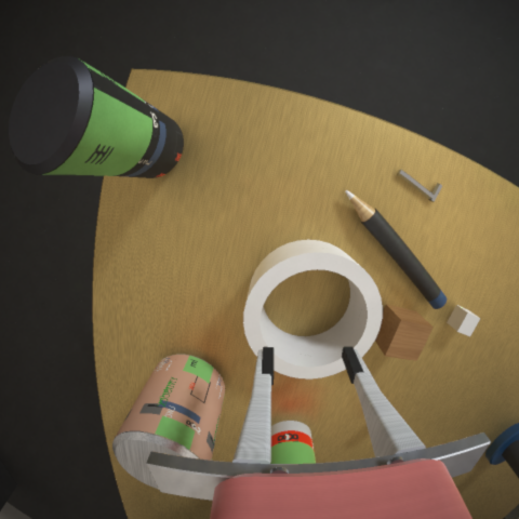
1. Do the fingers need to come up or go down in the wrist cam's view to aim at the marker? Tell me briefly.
Should be up.
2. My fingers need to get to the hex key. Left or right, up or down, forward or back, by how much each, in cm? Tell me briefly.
You'd move 10 centimetres right, 9 centimetres up and 9 centimetres forward.
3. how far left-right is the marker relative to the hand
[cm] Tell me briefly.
That's 8 centimetres right.
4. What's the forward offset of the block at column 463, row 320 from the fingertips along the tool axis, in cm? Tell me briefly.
8 centimetres.
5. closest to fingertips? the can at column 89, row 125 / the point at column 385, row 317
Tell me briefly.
The answer is the point at column 385, row 317.
